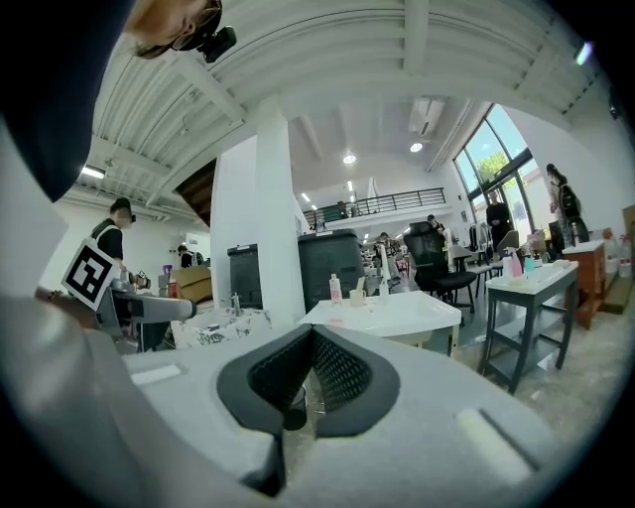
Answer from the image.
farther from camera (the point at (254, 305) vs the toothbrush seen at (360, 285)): the point at (254, 305)
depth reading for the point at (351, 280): 1.13 meters
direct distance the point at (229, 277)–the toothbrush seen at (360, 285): 1.33 meters
